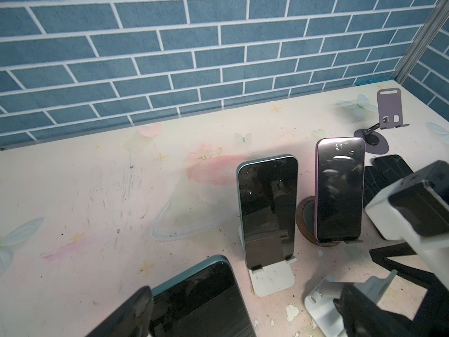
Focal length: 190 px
<question>What left-right shift would put the TCP in line with the dark phone @ x=339, y=152?</question>
<answer>From here, 13.3 cm right.</answer>
<question>How far ahead of your fingertips is the dark phone @ x=339, y=152, counting only the way the gripper faces?</question>
<answer>19.3 cm more.</answer>
